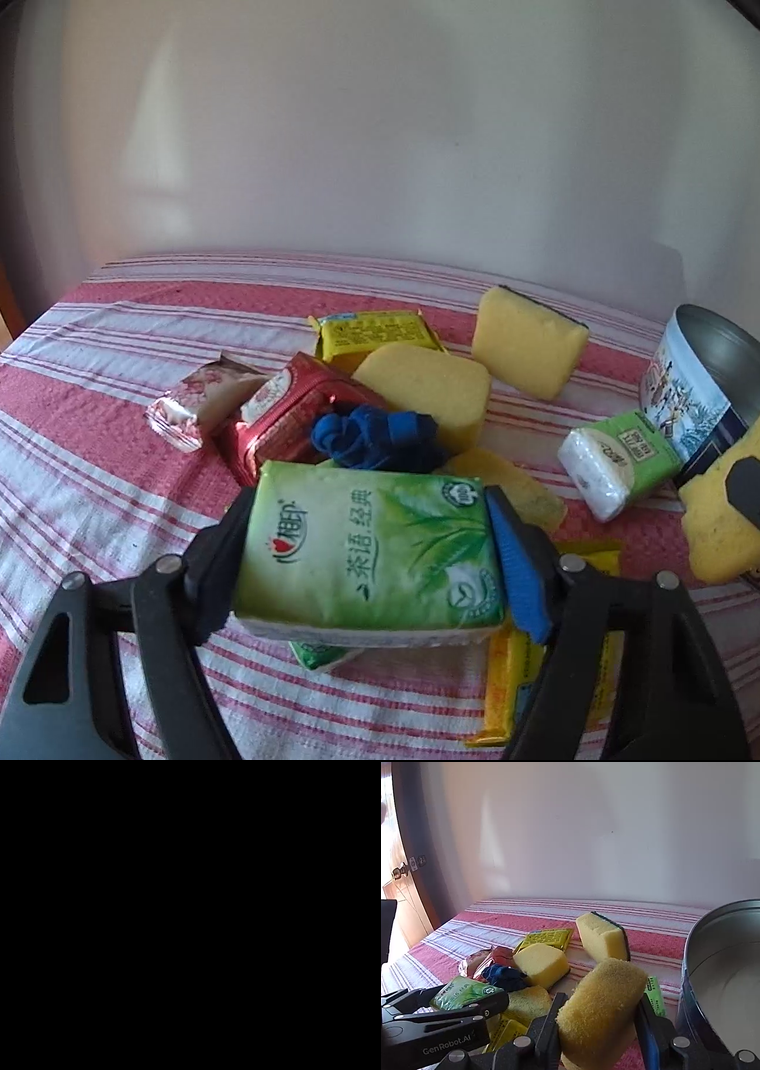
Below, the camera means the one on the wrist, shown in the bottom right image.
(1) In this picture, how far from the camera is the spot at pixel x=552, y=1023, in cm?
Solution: 8.7 centimeters
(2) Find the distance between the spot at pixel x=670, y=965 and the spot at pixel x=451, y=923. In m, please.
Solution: 0.557 meters
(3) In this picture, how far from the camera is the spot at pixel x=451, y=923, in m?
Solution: 0.567 meters
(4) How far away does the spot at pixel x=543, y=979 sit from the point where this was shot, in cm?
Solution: 23.5 centimeters
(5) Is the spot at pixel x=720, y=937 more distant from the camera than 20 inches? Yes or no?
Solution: No
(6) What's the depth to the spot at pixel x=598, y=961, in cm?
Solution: 26.3 centimeters
